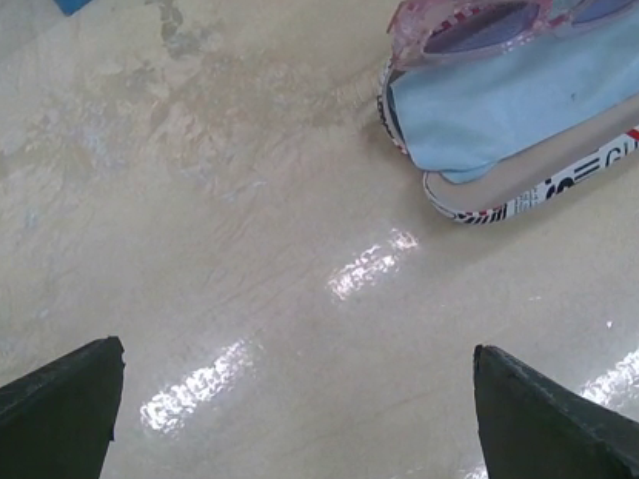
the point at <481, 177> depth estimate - 311 mm
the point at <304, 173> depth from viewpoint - 326 mm
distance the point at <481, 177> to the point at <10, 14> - 288 mm
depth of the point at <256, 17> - 349 mm
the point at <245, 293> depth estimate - 313 mm
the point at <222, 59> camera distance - 344 mm
